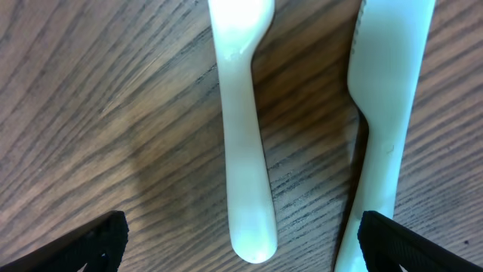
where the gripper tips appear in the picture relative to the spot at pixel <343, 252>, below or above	Above.
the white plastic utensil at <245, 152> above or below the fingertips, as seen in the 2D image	Above.
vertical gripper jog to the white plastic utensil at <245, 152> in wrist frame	Up by 2.1 cm.
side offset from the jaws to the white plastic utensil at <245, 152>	Right by 0.3 cm.
